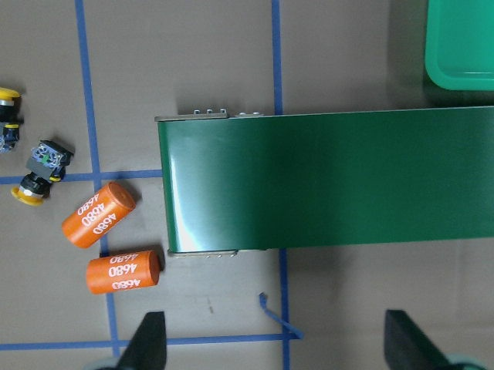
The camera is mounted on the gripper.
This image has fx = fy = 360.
sideways offset the orange cylinder located at (112, 203) vs gripper
Round it. -> Left by 18 centimetres.
Would the gripper still be short of the orange cylinder located at (112, 203) after advancing 40 centimetres in the direction it points? (Y/N) -> N.
